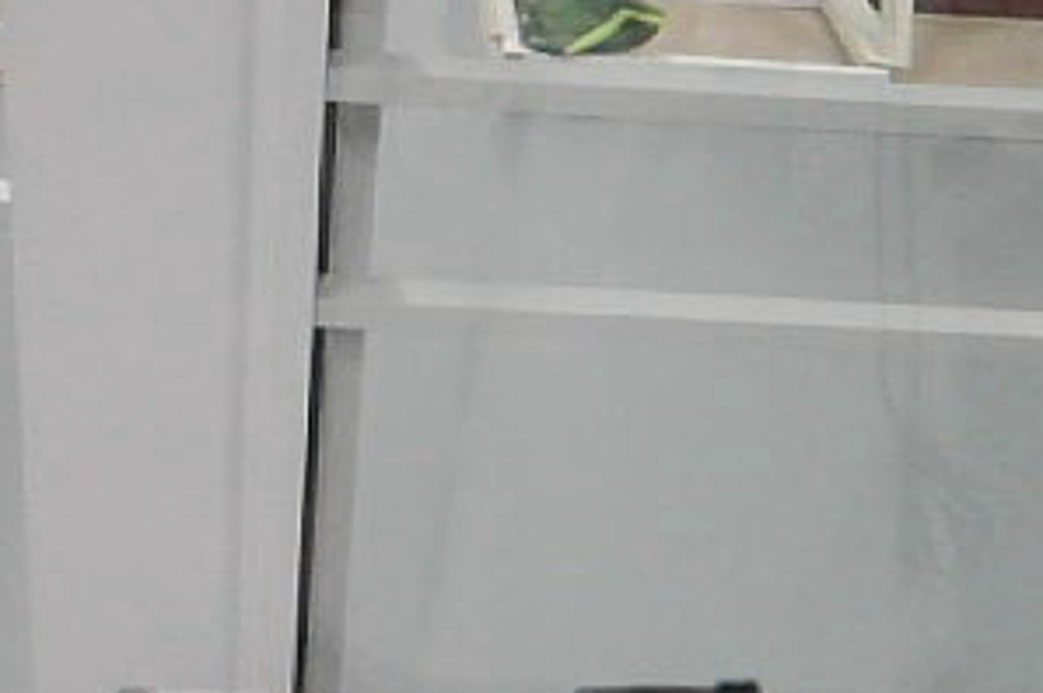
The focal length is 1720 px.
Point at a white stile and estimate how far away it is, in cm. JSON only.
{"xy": [159, 120], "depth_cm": 41.1}
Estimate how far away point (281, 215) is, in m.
0.428
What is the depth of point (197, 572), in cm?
48.3
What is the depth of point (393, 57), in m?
0.437
